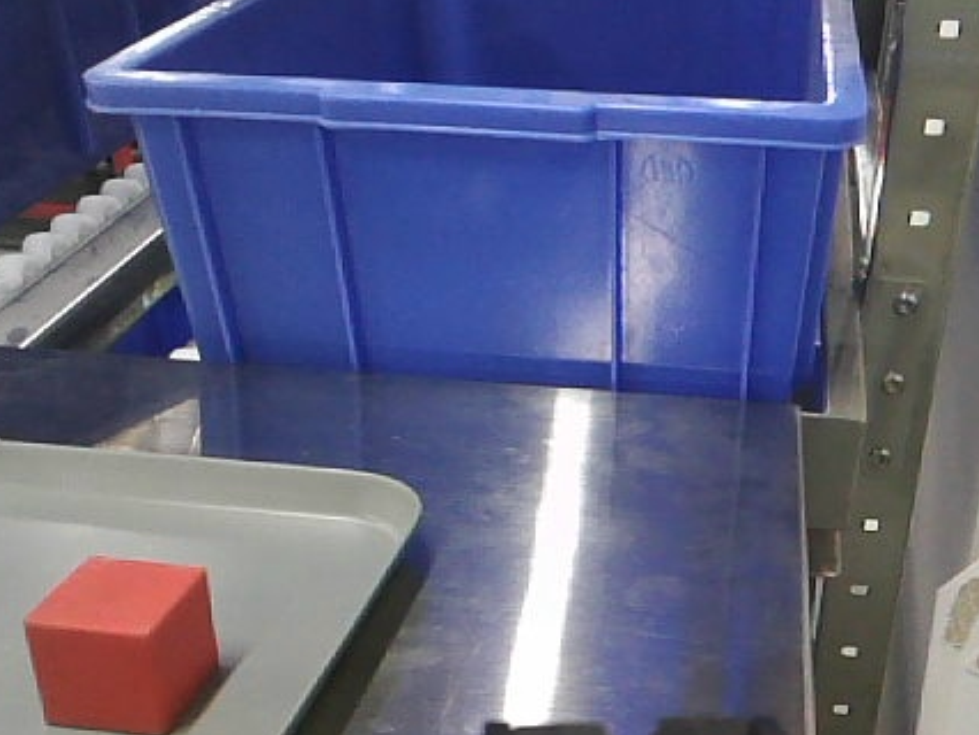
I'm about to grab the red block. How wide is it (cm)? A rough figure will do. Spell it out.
Five centimetres
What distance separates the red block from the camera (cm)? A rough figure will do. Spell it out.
Twenty-nine centimetres
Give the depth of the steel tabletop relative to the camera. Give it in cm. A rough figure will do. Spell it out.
Forty-three centimetres
